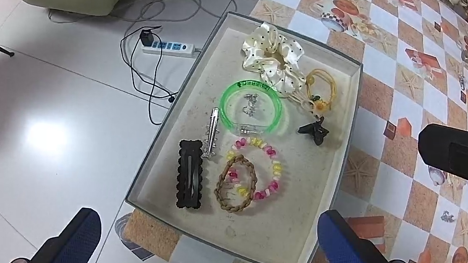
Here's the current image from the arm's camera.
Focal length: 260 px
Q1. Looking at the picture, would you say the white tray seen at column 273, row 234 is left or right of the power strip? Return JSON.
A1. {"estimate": "right"}

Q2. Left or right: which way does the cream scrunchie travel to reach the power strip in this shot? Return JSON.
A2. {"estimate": "left"}

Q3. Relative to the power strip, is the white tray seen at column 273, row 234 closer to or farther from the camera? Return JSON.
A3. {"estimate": "closer"}

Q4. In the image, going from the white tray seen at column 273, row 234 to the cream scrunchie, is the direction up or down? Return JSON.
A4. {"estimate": "up"}

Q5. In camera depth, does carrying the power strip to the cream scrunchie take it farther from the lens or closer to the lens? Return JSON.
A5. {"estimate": "closer"}

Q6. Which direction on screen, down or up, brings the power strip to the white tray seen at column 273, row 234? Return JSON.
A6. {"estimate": "down"}

